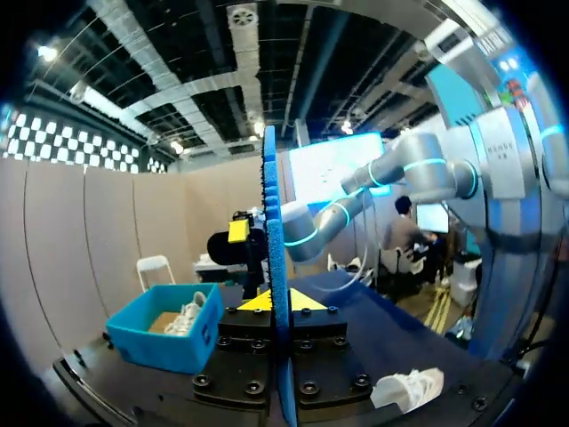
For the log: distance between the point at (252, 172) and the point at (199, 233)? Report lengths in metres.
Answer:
1.174 m.
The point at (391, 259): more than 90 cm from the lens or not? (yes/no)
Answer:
Yes.
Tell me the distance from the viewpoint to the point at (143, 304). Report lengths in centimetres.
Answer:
51.1 cm.
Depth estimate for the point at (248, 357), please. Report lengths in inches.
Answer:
2.4 in.
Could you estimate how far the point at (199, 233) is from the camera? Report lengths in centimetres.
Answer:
254.4 cm.
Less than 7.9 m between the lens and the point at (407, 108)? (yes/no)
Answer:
Yes.
